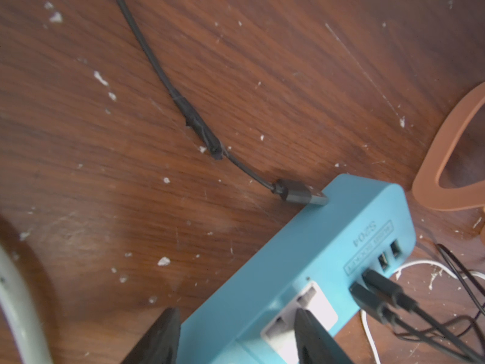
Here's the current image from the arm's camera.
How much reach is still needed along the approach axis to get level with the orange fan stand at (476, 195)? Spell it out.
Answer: five centimetres
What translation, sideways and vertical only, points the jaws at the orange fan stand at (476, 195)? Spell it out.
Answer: right by fifteen centimetres and up by three centimetres
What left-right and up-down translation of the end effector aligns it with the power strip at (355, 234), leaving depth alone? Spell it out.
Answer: right by six centimetres and up by two centimetres
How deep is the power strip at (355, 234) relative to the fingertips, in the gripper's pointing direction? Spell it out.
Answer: two centimetres
